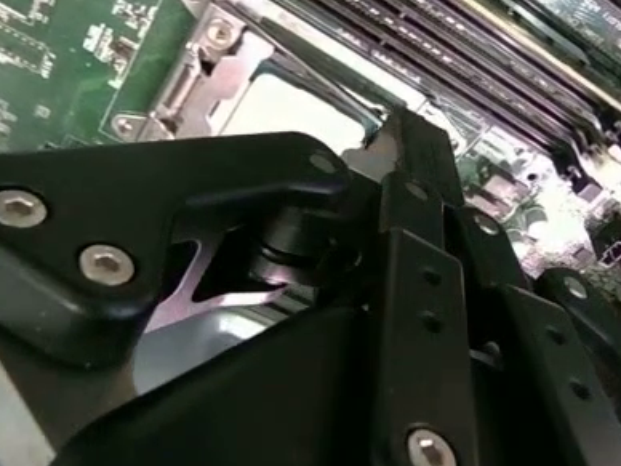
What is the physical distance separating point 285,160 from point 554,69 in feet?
0.368

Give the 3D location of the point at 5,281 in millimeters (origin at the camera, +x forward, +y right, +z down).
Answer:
(73, -34, 5)

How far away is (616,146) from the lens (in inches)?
7.47

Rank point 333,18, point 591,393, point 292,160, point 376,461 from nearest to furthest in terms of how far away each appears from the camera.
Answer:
1. point 376,461
2. point 591,393
3. point 292,160
4. point 333,18

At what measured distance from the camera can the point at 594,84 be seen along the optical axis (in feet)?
0.514

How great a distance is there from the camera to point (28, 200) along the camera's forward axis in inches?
3.14

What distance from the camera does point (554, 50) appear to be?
156mm

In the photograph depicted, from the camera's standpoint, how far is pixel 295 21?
0.185 metres

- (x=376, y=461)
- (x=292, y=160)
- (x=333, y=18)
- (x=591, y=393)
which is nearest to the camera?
(x=376, y=461)

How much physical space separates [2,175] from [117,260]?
1.9 centimetres

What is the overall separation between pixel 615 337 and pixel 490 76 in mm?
103

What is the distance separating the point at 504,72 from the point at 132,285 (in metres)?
0.146

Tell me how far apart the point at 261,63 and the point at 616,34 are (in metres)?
0.107

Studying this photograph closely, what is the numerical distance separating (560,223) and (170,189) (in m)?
0.176

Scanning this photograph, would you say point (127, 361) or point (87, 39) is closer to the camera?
point (127, 361)

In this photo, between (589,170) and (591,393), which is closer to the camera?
(591,393)

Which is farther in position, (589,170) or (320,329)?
(589,170)

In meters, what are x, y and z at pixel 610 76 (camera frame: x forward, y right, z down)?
(0.172, 0.086, -0.045)

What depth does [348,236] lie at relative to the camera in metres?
0.114

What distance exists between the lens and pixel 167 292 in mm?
99

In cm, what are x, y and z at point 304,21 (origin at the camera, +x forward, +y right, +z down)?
(18.5, -0.2, -6.3)

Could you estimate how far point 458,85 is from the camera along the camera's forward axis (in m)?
0.190

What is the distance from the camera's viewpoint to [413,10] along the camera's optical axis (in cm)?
17.7
